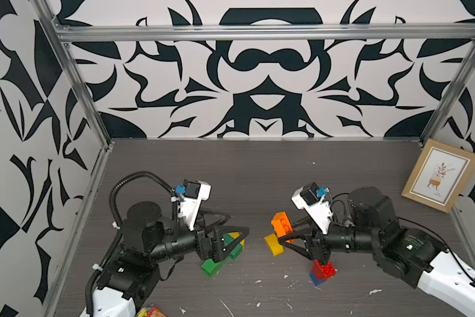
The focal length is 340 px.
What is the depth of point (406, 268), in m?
0.529
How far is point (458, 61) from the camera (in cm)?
100.6
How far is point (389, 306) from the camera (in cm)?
86.4
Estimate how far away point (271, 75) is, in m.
1.073
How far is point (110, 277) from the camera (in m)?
0.551
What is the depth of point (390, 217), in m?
0.559
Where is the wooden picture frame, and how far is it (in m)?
(440, 173), 1.018 m
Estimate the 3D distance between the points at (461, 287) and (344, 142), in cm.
81.6
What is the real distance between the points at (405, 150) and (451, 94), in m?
0.246
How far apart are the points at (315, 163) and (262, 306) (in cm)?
51.8
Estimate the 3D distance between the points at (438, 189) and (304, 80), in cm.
53.1
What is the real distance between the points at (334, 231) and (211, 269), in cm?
39.9
